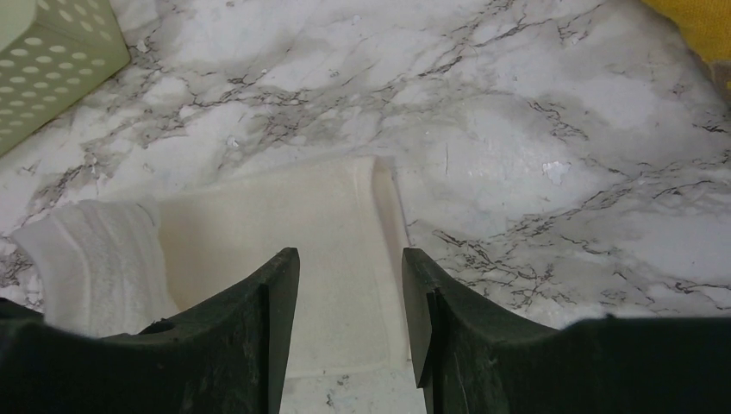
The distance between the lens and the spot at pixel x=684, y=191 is 0.218 m.
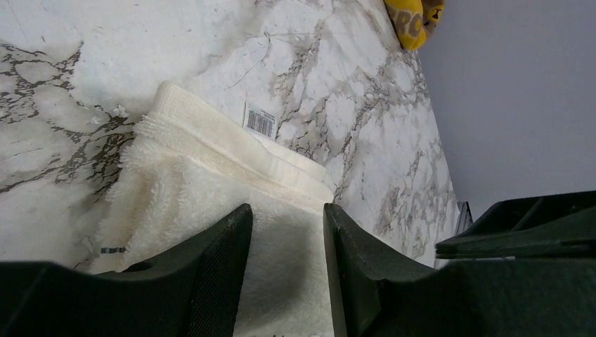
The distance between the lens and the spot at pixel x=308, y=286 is 0.152 m.
